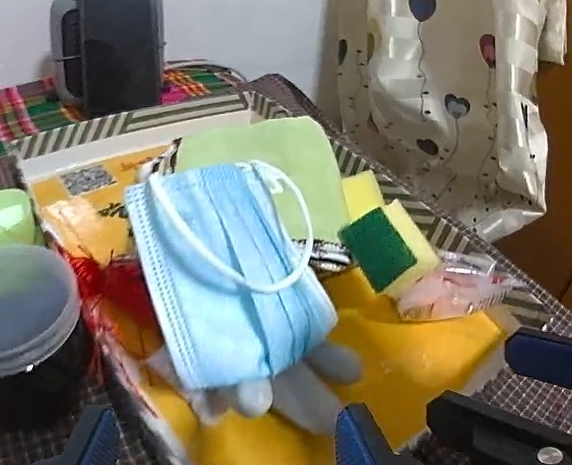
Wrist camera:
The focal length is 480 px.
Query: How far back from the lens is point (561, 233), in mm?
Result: 947
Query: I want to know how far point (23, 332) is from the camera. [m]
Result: 0.169
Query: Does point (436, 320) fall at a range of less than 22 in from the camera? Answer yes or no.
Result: yes
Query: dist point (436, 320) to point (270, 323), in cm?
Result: 13.6
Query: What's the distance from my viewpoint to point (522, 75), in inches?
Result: 19.9
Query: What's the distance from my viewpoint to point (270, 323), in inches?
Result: 7.1
